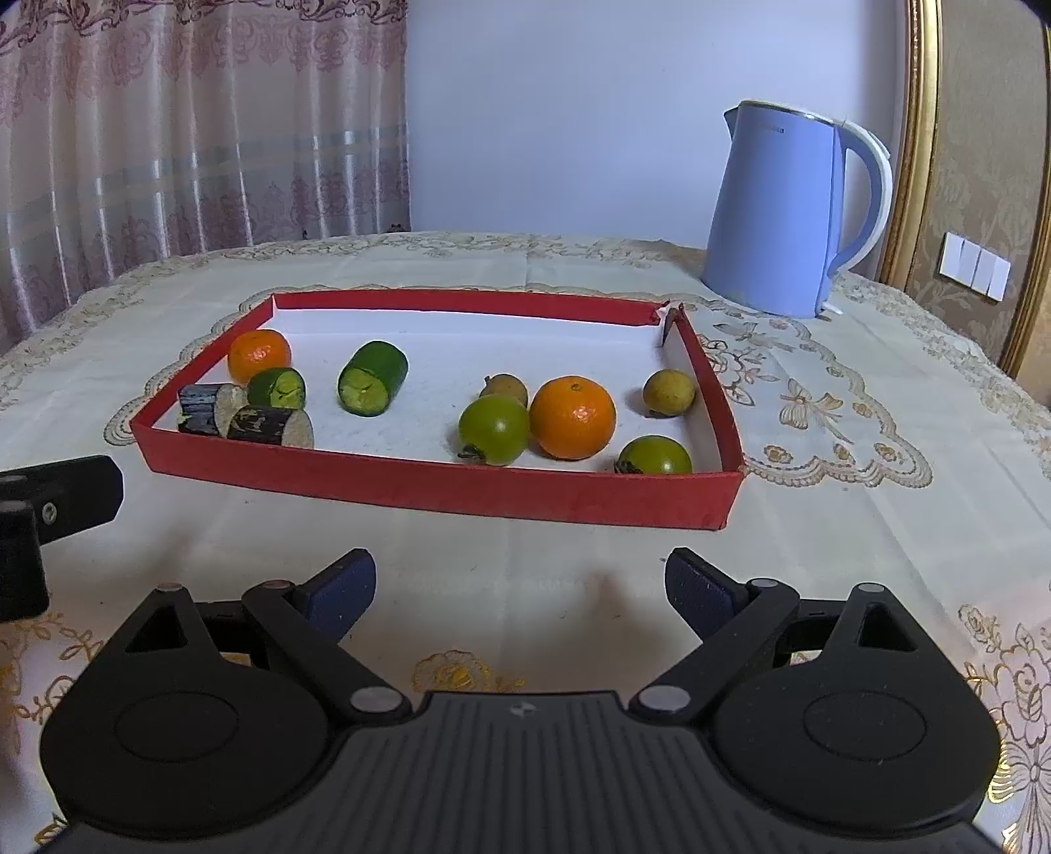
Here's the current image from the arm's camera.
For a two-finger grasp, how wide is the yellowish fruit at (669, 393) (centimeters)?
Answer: 3.0 centimeters.
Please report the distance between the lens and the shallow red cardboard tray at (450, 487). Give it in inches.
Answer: 7.9 inches.
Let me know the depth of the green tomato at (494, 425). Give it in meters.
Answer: 0.225 meters.
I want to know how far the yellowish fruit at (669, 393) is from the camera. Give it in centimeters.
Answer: 26.5 centimeters.
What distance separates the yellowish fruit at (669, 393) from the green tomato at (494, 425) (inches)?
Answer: 4.1 inches.
